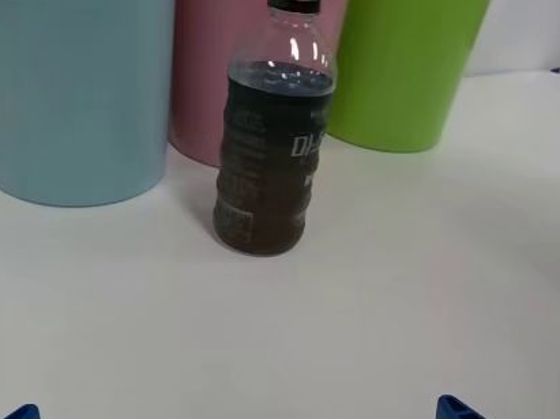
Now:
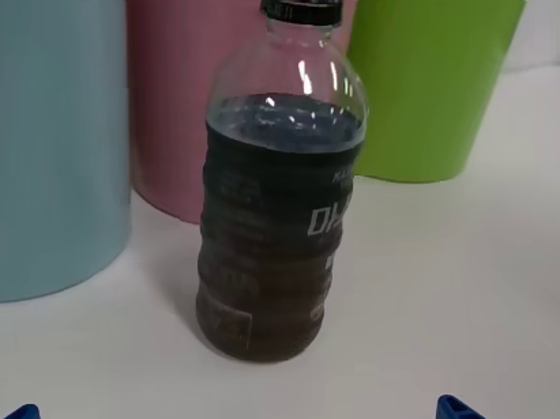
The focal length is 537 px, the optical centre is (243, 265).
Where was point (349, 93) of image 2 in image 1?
[325, 63]
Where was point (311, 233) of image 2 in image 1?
[294, 154]
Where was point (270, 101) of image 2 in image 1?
[271, 63]
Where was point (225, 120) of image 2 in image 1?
[241, 75]
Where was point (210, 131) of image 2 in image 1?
[230, 82]
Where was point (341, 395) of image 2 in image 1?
[311, 277]
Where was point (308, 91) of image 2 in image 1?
[296, 58]
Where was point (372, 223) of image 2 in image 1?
[355, 178]
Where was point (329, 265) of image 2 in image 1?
[308, 183]
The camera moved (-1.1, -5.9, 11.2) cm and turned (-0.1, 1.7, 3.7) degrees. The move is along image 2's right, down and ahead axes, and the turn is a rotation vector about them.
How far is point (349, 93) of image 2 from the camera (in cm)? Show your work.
Same point in image 1: (325, 63)
Lens distortion: small
Without the rotation = (325, 63) rotated by (0.1, -1.7, -3.7) degrees = (296, 58)
Shift in x = 296 − 349 = -53 px
Pixels from centre = 296 − 243 = 53 px
Depth = (focal length × move right − pixels from centre × move ahead) / shift = (537 × (-1.1) − 53 × 11.2) / (-53) = (-590.7 − 593.6) / (-53) = -1184.3 / (-53) = 22.3 cm
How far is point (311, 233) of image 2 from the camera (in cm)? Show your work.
Same point in image 1: (294, 154)
Lens distortion: small
Without the rotation = (294, 154) rotated by (0.1, -1.7, -3.7) degrees = (271, 151)
Shift in y = 151 − 233 = -82 px
Pixels from centre = 151 − 265 = -114 px
Depth = (focal length × move down − pixels from centre × move ahead) / shift = (537 × (-5.9) − (-114) × 11.2) / (-82) = (-3168.3 − (-1276.8)) / (-82) = -1891.5 / (-82) = 23.1 cm
